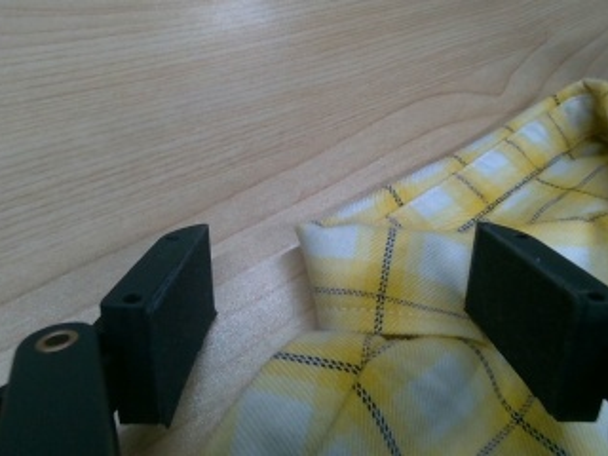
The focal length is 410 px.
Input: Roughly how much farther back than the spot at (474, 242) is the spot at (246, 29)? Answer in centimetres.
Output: 6.3 cm.
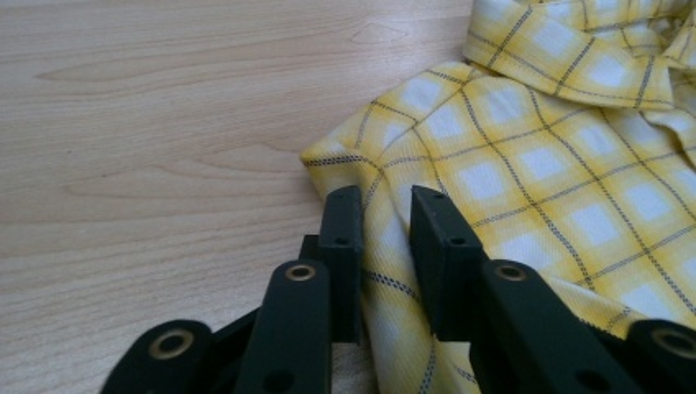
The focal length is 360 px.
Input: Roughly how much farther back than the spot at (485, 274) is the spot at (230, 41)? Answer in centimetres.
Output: 9.1 cm.
